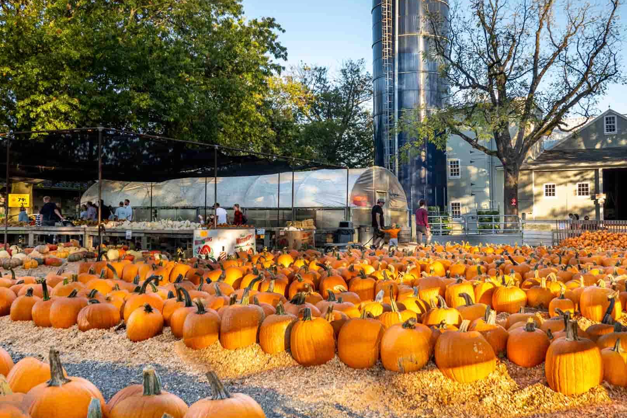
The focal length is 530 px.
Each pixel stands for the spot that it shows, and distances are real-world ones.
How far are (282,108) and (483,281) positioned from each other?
29.2m

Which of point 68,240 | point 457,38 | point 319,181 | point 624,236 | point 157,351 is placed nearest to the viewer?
point 157,351

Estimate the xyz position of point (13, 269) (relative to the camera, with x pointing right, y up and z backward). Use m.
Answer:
(-4.44, -0.89, -8.04)

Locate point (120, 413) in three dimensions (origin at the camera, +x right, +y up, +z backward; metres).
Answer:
(-0.69, -0.74, -1.96)

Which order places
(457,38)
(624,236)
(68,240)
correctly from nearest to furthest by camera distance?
1. (624,236)
2. (68,240)
3. (457,38)

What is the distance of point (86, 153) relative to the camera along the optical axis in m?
14.7

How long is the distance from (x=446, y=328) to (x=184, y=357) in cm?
192

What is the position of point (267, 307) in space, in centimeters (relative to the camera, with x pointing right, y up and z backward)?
(-38, -81, -440)

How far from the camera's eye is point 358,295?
17.5ft

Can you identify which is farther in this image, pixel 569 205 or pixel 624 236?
pixel 569 205

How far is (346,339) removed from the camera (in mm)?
3650

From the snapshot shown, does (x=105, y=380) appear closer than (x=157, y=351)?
Yes

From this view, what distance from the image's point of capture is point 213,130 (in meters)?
19.2

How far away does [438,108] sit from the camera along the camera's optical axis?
29.4 metres

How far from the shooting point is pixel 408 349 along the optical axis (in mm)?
3353

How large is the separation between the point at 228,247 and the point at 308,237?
4.61m

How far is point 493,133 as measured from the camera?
26.1m

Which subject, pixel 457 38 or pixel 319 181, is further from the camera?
pixel 457 38

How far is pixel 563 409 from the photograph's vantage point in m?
2.83

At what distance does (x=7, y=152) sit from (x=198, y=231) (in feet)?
13.6

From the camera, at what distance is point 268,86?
78.0 ft

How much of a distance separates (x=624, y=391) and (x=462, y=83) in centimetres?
2519

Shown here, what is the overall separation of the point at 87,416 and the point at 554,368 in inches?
95.6
